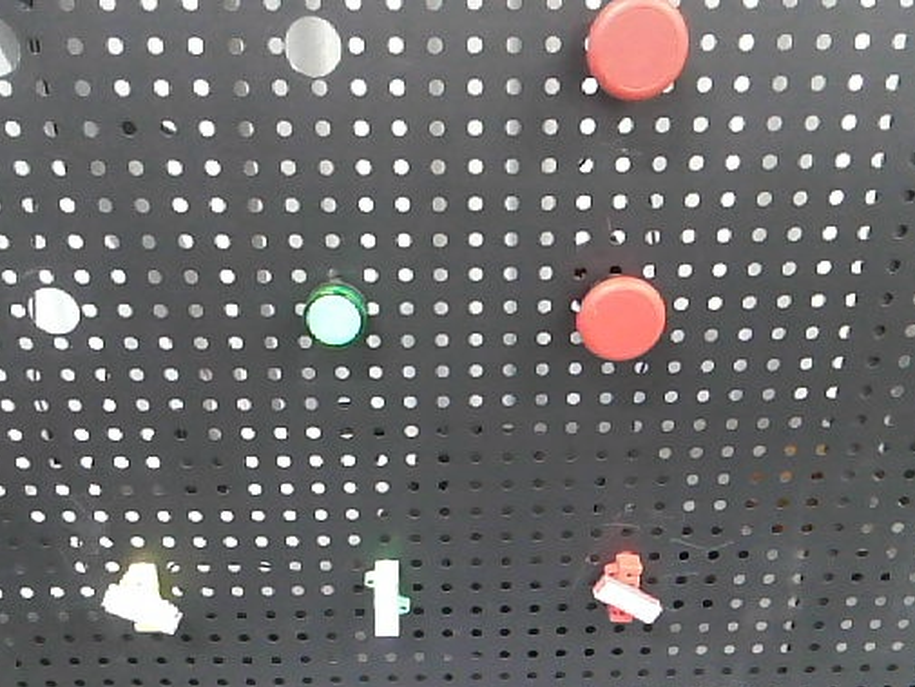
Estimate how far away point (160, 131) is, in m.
0.37
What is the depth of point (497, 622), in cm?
48.9
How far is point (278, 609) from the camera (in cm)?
48.0
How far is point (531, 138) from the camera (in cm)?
37.7
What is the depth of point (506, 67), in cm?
36.4
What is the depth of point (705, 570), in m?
0.48
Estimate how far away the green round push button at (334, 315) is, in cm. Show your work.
Physical span ≈ 2.8 cm
Edges: (312, 293), (357, 337)
Apparent span = √((357 − 312)² + (337 − 293)²) = 63 px
Focal length ≈ 890 px
Depth = focal length × physical span ÷ apparent span = 890 × 2.8 ÷ 63 = 39.6 cm
